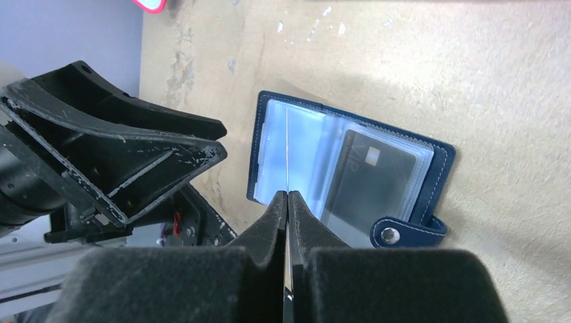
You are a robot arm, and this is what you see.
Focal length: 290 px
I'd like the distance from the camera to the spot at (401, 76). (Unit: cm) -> 18.1 cm
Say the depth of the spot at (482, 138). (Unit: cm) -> 15.1 cm
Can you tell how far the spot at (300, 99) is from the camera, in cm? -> 22.7 cm
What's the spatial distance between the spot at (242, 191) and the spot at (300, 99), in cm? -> 13.9 cm
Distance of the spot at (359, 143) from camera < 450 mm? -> Yes
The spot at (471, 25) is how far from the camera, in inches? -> 5.9 in
